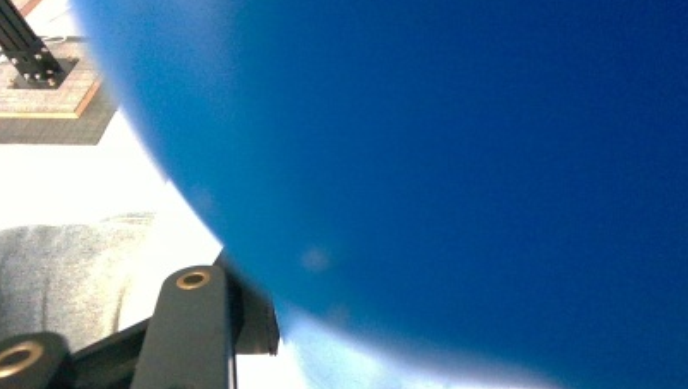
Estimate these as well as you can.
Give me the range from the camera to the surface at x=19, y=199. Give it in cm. 107.6 cm.
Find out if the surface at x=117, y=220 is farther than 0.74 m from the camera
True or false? False.
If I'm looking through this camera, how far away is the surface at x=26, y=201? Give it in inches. 42.3 in.
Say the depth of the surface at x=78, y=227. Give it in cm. 35.3 cm.
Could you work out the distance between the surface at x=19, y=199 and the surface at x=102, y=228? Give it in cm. 101.8 cm.
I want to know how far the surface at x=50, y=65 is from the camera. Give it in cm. 136.7 cm.
